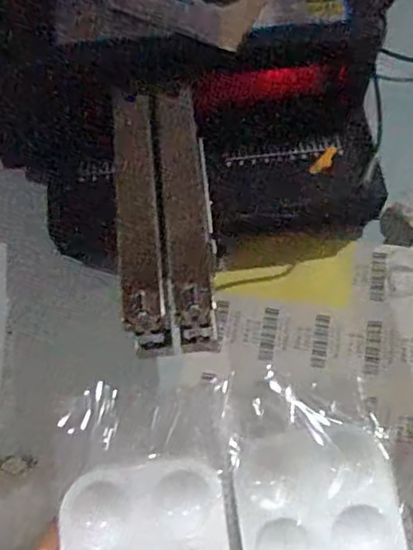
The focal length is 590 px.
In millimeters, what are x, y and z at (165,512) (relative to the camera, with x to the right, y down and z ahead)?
(-21, 125, 305)

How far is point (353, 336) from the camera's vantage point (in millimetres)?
446

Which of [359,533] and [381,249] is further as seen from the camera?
[381,249]

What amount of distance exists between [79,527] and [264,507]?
10.0 centimetres

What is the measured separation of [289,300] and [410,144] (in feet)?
0.620

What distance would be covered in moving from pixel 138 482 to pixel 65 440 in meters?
0.125

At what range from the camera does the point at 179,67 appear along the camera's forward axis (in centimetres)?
42.9

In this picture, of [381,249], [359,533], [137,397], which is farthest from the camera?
[381,249]

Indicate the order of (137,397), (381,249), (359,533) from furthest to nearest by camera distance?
(381,249), (137,397), (359,533)

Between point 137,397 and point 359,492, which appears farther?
point 137,397

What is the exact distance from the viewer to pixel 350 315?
454mm

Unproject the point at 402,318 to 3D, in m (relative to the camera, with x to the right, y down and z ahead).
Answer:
(0.153, 0.034, 0.445)

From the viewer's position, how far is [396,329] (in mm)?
442

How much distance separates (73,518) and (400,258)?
31.3cm

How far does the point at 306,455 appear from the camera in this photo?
13.14 inches

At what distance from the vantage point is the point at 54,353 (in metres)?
0.450

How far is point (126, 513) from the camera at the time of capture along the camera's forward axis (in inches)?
12.09

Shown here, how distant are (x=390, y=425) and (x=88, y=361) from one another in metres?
0.228

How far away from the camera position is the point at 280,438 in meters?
0.344

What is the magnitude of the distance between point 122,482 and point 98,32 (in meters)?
0.312

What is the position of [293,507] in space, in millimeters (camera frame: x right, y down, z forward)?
(49, 129, 318)

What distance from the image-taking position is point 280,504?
319mm
